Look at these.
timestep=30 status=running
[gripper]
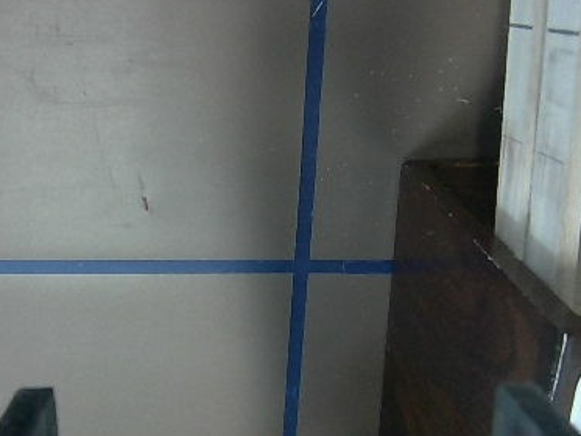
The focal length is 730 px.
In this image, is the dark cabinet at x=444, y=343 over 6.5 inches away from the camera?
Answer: yes
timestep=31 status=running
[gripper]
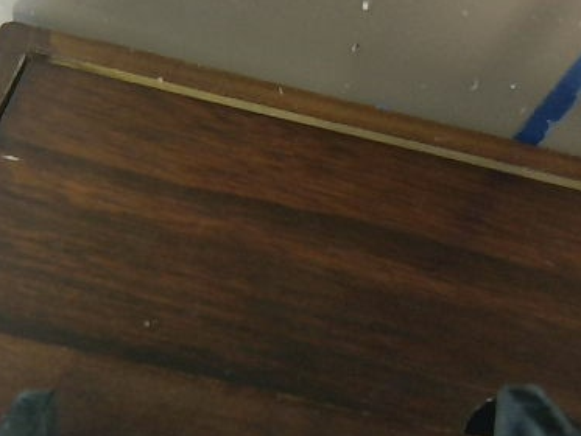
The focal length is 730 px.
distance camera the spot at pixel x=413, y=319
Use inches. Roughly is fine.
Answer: approx. 8 inches
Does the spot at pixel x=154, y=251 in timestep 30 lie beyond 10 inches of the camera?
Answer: yes
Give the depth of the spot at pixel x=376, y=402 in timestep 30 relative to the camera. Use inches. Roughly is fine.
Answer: approx. 21 inches
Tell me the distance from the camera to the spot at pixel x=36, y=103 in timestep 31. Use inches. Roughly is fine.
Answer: approx. 9 inches
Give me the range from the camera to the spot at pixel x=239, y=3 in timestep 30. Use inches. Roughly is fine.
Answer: approx. 16 inches
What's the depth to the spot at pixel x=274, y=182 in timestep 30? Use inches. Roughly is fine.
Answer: approx. 18 inches
